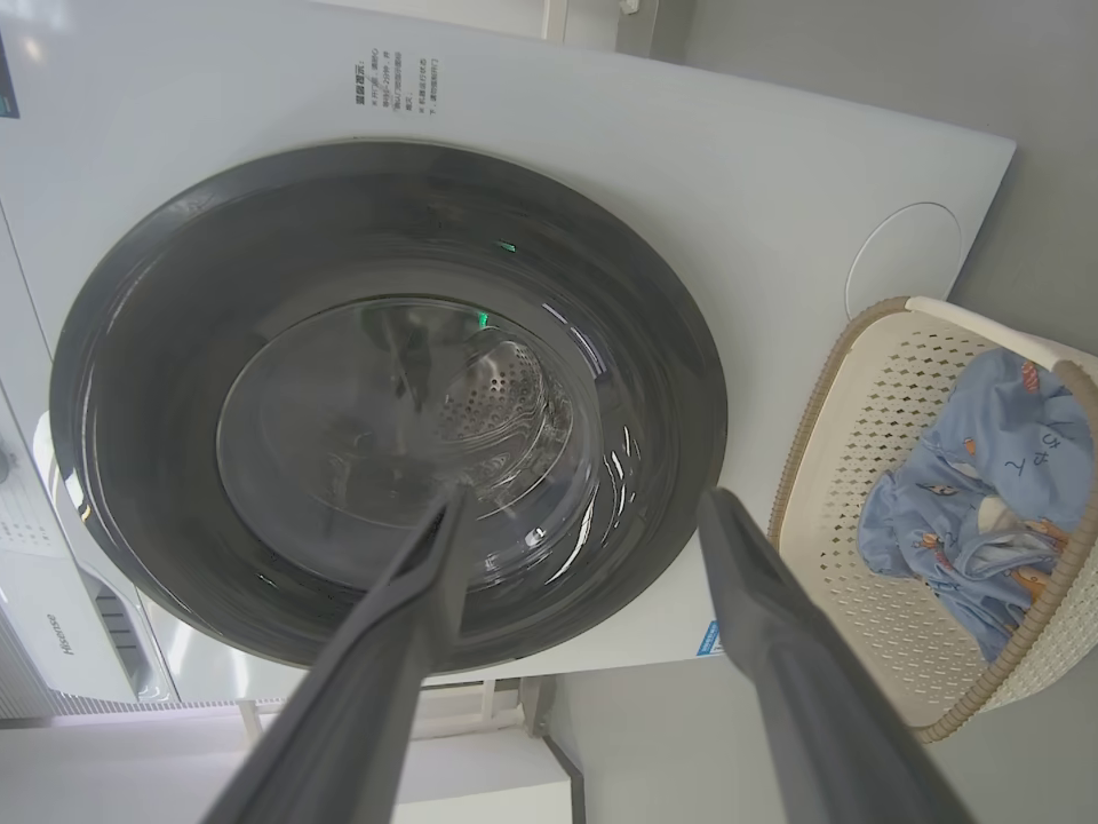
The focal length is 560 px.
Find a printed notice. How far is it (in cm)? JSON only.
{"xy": [397, 78], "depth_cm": 31.7}
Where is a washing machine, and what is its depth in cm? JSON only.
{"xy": [301, 259], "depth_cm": 32.9}
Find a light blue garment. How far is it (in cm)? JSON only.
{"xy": [1002, 448], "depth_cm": 35.6}
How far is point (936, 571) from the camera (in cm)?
40.0
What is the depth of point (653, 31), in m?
1.004
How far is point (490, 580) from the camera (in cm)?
55.4
